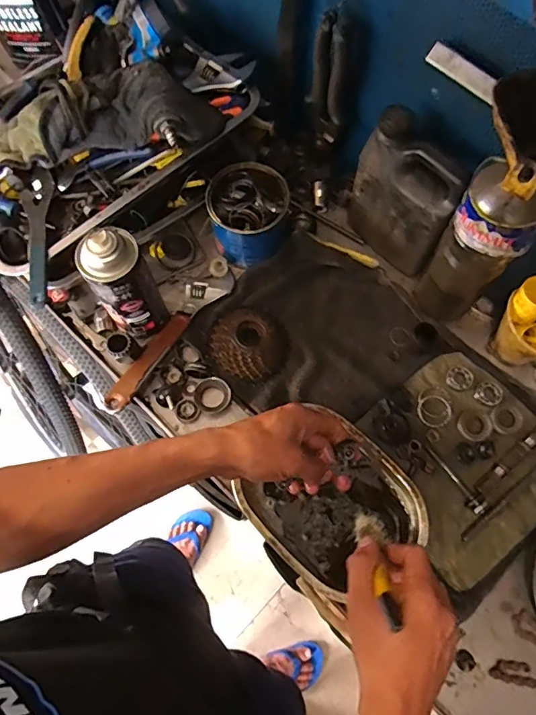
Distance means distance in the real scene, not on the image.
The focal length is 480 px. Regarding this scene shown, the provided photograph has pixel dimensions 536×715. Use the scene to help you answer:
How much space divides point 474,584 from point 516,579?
5.1 centimetres

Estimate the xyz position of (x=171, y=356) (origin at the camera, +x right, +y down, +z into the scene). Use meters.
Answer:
(-0.121, -0.001, 0.607)

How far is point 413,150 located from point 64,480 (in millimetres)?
459

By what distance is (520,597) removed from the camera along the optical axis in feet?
1.723

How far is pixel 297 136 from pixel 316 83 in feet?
0.387

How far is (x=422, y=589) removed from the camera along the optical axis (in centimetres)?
39.9

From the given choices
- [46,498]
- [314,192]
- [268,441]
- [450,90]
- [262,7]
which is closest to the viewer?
[46,498]

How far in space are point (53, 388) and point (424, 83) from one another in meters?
0.977

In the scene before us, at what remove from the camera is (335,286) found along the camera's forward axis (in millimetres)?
648

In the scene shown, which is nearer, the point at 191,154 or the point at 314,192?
the point at 191,154

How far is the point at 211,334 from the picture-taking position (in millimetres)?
611

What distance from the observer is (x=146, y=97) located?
21.55 inches

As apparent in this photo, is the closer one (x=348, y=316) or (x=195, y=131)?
(x=195, y=131)

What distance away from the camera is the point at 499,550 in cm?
53.8

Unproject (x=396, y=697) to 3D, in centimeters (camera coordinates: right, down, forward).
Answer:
(9.8, 25.8, 36.7)

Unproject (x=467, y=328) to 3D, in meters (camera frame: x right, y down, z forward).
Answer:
(0.264, -0.038, 0.639)

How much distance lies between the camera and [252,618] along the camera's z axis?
125.7cm

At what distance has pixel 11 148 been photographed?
58.8cm

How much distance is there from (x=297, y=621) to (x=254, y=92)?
3.953 feet

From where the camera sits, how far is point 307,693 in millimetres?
1168

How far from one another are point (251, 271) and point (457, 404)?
31.3 centimetres

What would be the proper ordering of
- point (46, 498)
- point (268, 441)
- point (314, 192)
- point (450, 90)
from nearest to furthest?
point (46, 498), point (268, 441), point (450, 90), point (314, 192)

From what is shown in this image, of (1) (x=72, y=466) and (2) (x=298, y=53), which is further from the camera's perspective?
(2) (x=298, y=53)
